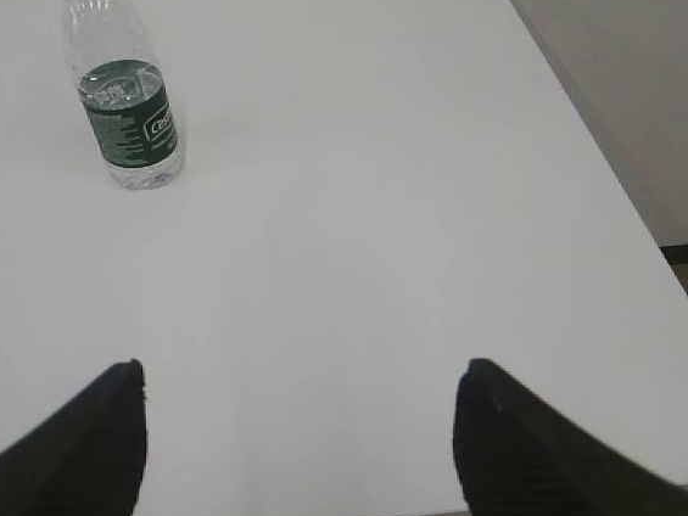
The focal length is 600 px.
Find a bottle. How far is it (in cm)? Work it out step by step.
Pixel: (110, 57)
Endpoints: (80, 98), (159, 69)
Apparent size = √((159 − 80)² + (98 − 69)²) = 84 px
Actual size ≈ 5.6 cm
Depth = focal length × actual size ÷ apparent size = 600 × 5.6 ÷ 84 = 40.0 cm
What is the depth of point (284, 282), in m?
0.409
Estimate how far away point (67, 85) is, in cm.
54.8
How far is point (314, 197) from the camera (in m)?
0.459
